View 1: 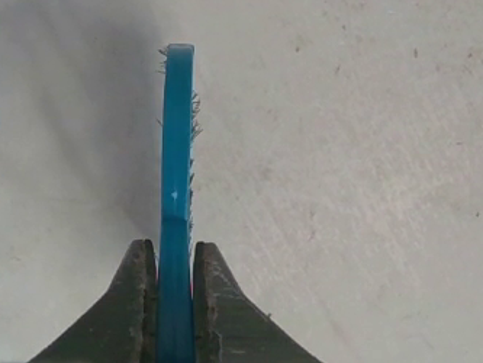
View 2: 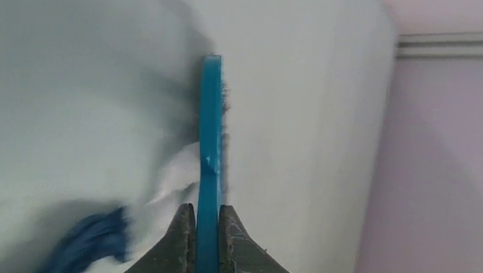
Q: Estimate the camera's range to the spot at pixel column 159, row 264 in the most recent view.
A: Roughly 8.5 cm.
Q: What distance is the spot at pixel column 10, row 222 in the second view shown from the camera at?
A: 13.6 cm from the camera.
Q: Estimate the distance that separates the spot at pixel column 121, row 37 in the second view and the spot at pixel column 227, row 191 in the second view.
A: Close to 12.3 cm.
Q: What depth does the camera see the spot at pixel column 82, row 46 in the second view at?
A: Looks like 15.4 cm.
